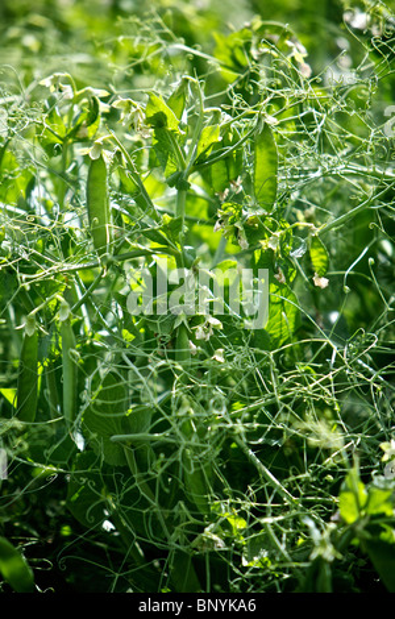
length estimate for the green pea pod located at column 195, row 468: 0.070 m
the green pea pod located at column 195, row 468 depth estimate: 0.689 m
